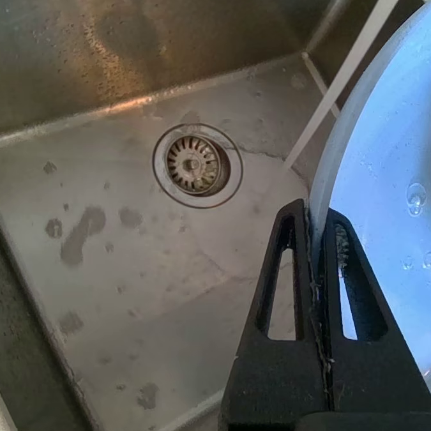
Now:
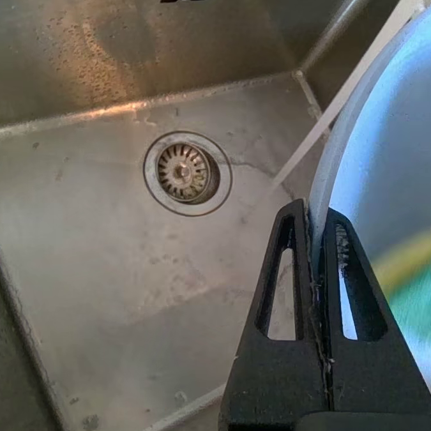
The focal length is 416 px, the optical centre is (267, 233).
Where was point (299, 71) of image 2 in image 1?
[304, 53]
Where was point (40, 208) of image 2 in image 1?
[54, 210]
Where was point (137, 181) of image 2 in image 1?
[147, 177]
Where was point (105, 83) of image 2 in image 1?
[108, 80]
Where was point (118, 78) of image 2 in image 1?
[121, 74]
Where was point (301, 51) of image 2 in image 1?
[304, 31]
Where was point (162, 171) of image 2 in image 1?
[172, 165]
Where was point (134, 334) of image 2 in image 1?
[154, 329]
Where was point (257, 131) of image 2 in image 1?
[264, 118]
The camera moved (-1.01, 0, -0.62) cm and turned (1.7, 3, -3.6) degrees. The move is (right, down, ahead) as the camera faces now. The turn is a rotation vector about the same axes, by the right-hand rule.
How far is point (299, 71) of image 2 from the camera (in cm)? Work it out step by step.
In image 1: (304, 53)
Lens distortion: small
Corrected for the turn = (304, 53) rotated by (-1.7, -3, 3.6) degrees = (292, 70)
Parallax in x = 292 − 299 = -7 px, too small to triangulate
Estimated depth ≈ 64.9 cm
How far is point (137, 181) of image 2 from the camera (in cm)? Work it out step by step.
In image 1: (147, 177)
Lens distortion: small
Corrected for the turn = (147, 177) rotated by (-1.7, -3, 3.6) degrees = (127, 181)
Parallax in x = 127 − 137 = -10 px
Pixels from centre = 127 − 267 = -140 px
Depth = (focal length × move right − pixels from centre × move ahead) ÷ parallax = (416 × (-1.01) − (-140) × (-0.62)) ÷ (-10) = (-420.16 − 86.8) ÷ (-10) = -506.96 ÷ (-10) = 50.7 cm
